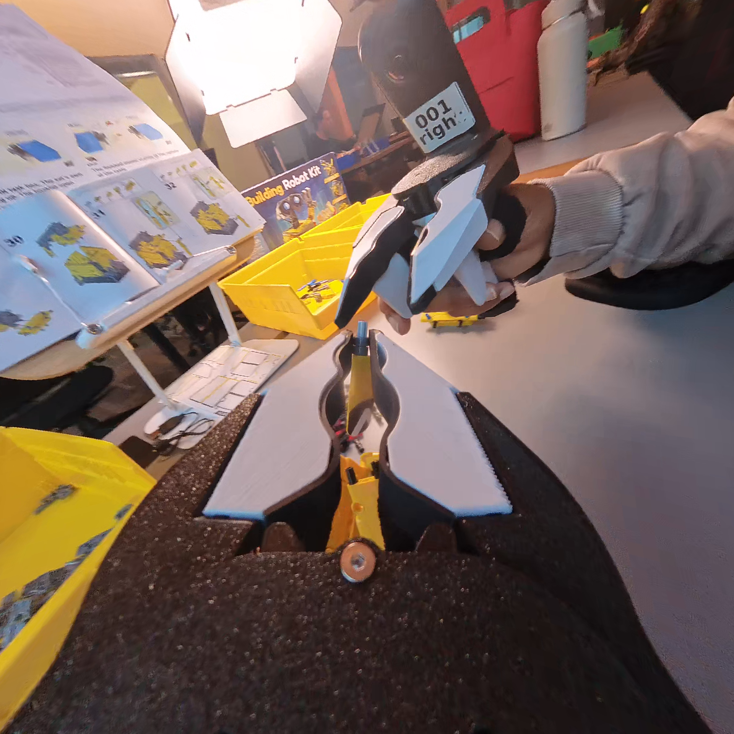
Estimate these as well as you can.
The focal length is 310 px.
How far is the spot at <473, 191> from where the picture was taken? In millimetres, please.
Approximately 153 millimetres.
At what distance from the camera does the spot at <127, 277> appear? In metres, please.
Its depth is about 0.336 metres.
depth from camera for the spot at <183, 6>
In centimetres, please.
I'd say 41.5 centimetres.
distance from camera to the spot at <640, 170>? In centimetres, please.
Roughly 22.1 centimetres from the viewpoint.
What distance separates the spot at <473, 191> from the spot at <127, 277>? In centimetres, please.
Roughly 36.4 centimetres in a straight line.
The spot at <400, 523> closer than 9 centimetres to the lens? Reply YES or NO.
YES.
